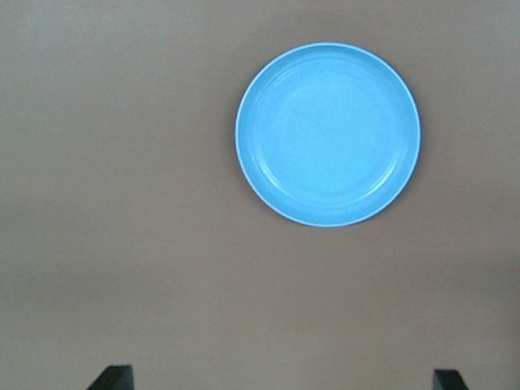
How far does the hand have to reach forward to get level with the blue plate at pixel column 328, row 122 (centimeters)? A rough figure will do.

40 centimeters

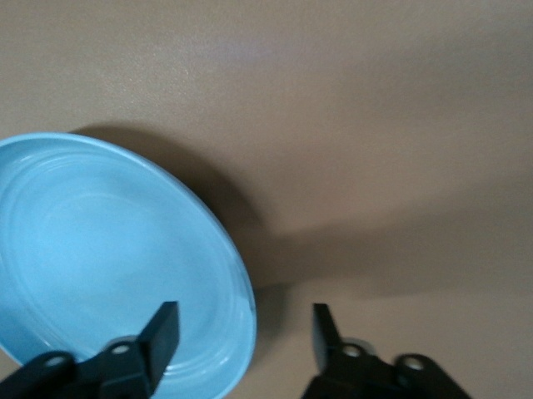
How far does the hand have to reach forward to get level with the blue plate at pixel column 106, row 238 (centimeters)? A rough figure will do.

3 centimeters

